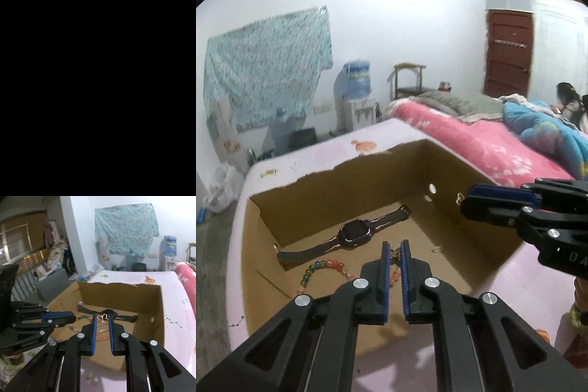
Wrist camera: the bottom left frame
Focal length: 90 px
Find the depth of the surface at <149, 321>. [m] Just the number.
0.248
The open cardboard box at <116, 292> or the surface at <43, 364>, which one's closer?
surface at <43, 364>
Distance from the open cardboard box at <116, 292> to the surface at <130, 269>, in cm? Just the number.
164.1
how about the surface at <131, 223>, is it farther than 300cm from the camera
no
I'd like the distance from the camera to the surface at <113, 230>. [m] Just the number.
1.551
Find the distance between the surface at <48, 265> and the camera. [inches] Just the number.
62.2
